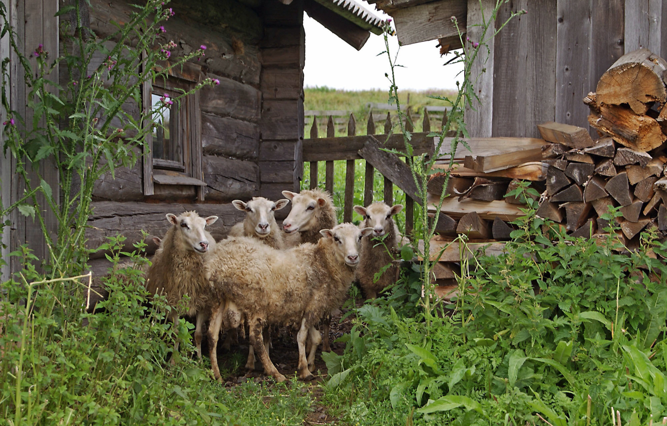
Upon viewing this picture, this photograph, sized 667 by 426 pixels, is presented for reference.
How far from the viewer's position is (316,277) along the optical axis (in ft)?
17.3

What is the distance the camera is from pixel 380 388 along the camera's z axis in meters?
3.98

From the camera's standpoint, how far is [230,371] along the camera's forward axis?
523 centimetres

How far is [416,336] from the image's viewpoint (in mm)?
3932

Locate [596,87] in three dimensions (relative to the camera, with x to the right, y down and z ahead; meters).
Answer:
(2.23, -1.07, 4.69)

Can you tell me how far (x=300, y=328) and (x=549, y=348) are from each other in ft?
7.66

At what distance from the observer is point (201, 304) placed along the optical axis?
510 centimetres

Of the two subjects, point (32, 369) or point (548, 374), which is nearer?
point (32, 369)

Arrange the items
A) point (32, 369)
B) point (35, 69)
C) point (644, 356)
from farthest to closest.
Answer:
point (35, 69)
point (644, 356)
point (32, 369)

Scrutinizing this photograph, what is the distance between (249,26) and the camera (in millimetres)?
7566

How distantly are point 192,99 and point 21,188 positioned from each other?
287cm

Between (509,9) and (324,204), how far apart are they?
2979mm

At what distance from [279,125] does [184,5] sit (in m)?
2.11

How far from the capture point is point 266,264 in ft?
16.5

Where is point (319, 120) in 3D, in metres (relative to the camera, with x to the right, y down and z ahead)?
(-0.58, -3.72, 22.14)

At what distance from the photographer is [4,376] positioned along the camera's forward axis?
2623 mm

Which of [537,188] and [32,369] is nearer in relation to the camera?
[32,369]

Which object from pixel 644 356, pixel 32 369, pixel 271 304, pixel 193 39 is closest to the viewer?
pixel 32 369

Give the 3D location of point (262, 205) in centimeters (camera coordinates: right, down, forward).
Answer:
(-80, -8, 618)

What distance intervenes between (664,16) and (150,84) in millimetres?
4837

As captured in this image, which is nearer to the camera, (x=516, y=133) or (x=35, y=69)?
(x=35, y=69)

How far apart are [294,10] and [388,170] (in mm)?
2605

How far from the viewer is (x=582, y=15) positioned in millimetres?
4715
